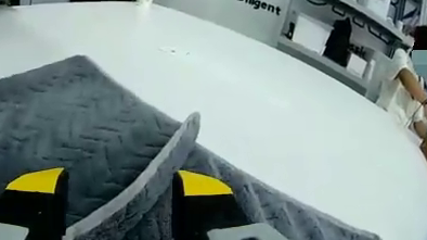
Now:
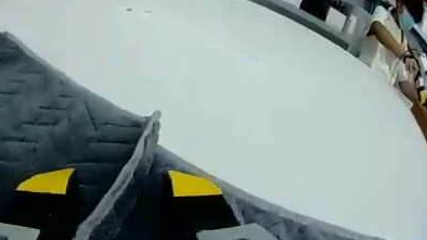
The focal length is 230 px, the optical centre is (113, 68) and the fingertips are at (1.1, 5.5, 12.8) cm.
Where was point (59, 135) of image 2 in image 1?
[136, 129]
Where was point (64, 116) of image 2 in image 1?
[139, 117]
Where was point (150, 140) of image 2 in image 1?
[184, 139]
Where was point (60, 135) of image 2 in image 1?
[137, 129]
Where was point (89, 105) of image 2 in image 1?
[155, 114]
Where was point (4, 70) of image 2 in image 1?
[87, 83]
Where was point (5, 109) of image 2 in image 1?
[94, 110]
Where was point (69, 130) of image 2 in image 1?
[144, 127]
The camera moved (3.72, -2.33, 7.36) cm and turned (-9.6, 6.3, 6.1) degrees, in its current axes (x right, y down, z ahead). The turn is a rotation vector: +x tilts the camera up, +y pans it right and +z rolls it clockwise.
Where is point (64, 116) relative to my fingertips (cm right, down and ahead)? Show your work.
Same point in image 1: (139, 117)
Lens distortion: small
With the camera's turn undone = (139, 117) rotated by (9.6, -6.3, -6.1) degrees = (116, 76)
Parallax in x = 116 - 64 = 52 px
Pixels from centre = 116 - 113 = 3 px
Depth = (focal length * move right - pixels from centre * move ahead) / parallax = (230 * 3.72 - 3 * 7.36) / 52 = (855.6 - 22.08) / 52 = 833.52 / 52 = 16.0 cm
Right of the camera ≈ -3.6 cm
Down from the camera ≈ 3.5 cm
Offset = (right, down, depth) - fingertips = (-3.6, 3.5, 16.0) - (1.1, 5.5, 12.8) = (-4.7, -2.0, 3.2) cm
Is that point where the fingertips would close? no
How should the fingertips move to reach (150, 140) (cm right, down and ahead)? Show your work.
Same point in image 1: (184, 139)
Lens distortion: small
With the camera's turn undone = (184, 139) rotated by (9.6, -6.3, -6.1) degrees = (160, 91)
Parallax in y = 91 - 140 = -49 px
Pixels from centre = 91 - 68 = 23 px
Depth = (focal length * move down - pixels from centre * move ahead) / parallax = (230 * (-2.33) - 23 * 7.36) / (-49) = (-535.9 - 169.28) / (-49) = -705.18 / (-49) = 14.4 cm
Right of the camera ≈ 2.4 cm
Down from the camera ≈ 4.7 cm
Offset = (right, down, depth) - fingertips = (2.4, 4.7, 14.4) - (1.1, 5.5, 12.8) = (1.3, -0.8, 1.6) cm
Is that point where the fingertips would close? no
